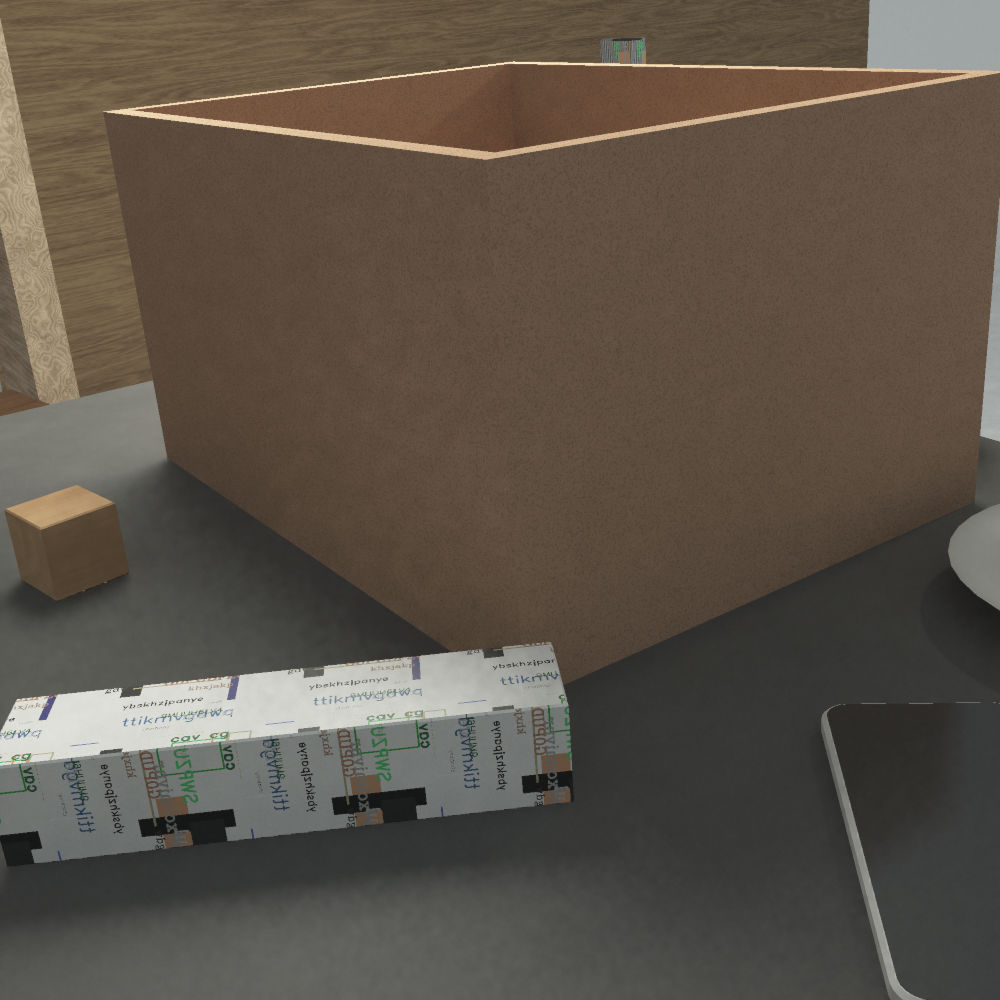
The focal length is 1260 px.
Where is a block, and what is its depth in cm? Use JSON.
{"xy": [67, 542], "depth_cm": 63.7}
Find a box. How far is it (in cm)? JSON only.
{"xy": [283, 753], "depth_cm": 43.7}
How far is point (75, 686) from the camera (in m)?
0.56
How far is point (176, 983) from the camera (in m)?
0.39
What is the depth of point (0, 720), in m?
0.54
